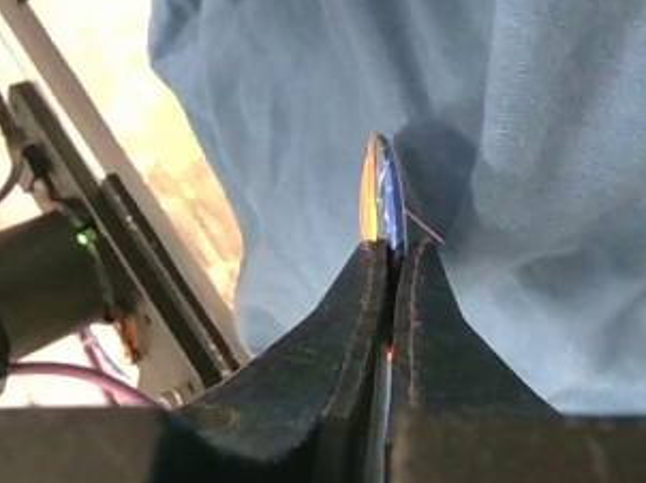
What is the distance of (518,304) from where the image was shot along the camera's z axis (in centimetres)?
20.5

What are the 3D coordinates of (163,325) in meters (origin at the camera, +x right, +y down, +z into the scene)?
(-0.075, 0.039, 0.419)

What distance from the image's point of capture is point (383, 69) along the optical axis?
206mm

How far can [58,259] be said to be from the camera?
0.429 meters

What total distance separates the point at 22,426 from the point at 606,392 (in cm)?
18.2

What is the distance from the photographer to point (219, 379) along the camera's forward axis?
1.348ft

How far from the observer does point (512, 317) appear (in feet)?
0.683

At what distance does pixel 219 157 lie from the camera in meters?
0.296

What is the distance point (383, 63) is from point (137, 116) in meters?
0.196

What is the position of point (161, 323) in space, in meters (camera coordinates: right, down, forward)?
(-0.076, 0.038, 0.420)

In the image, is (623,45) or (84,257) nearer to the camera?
(623,45)

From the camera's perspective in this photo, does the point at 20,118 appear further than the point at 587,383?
Yes

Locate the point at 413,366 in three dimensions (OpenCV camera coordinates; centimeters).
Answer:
(1.0, 1.3, 9.1)

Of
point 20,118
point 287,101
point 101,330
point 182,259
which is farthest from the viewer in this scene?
point 101,330

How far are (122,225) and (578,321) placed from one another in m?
0.290

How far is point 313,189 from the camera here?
0.259 meters

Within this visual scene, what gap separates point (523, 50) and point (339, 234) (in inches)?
4.13

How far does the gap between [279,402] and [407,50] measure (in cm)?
13.6

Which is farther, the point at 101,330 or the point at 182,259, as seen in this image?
the point at 101,330

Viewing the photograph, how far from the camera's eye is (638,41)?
14.8cm

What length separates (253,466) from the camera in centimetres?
4.5

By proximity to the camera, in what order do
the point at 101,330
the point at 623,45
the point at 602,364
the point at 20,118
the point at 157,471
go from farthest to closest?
the point at 101,330 → the point at 20,118 → the point at 602,364 → the point at 623,45 → the point at 157,471

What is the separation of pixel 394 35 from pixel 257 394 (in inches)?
5.34
